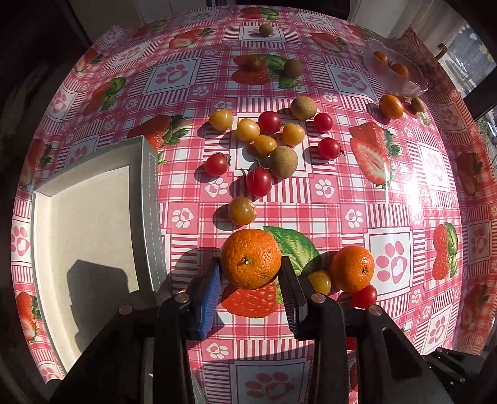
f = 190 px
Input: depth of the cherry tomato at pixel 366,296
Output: About 132 millimetres
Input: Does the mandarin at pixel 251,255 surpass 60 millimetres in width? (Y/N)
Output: N
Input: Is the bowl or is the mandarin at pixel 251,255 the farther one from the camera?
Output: The bowl
